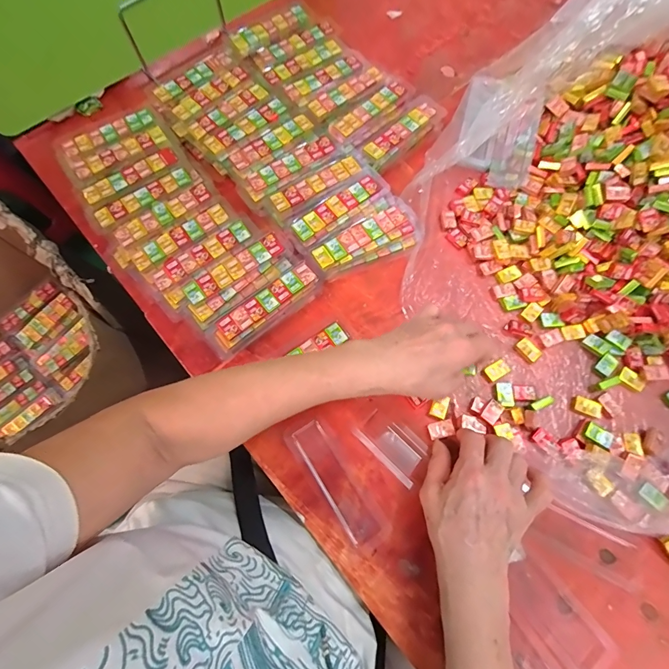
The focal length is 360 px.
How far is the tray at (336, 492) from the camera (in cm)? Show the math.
Opposite edges: (301, 425), (377, 542)
True size ≈ 14.3 cm
Apparent size = √((377 - 301)² + (542 - 425)²) = 140 px
Distance = focal length × true size / apparent size = 360 × 14.3 / 140 = 36.8 cm
